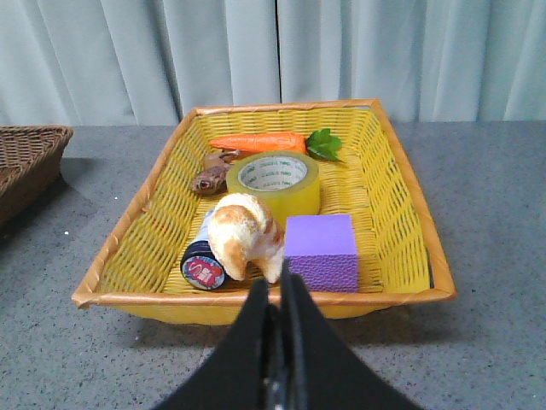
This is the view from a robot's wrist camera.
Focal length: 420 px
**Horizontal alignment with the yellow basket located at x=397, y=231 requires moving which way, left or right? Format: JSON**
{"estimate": "right"}

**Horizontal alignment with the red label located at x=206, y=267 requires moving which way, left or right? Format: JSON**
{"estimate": "left"}

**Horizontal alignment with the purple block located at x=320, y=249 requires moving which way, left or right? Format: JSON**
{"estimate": "right"}

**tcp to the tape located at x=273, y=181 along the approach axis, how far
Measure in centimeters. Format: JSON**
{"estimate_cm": 40.1}

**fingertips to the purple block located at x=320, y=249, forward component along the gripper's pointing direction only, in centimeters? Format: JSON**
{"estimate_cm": 21.2}

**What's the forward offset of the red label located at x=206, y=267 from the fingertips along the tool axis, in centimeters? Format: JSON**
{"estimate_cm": 23.7}

